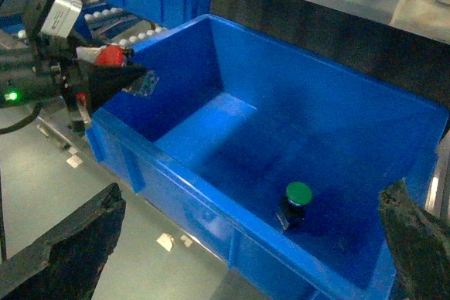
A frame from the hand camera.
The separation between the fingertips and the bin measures 23 centimetres.
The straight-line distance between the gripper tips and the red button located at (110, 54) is 30 centimetres.
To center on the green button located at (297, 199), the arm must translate right.
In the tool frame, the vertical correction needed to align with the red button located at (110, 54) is 4 centimetres down.
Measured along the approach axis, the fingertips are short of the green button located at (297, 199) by 25 centimetres.
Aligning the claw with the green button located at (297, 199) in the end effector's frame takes 9 centimetres right and 24 centimetres down.
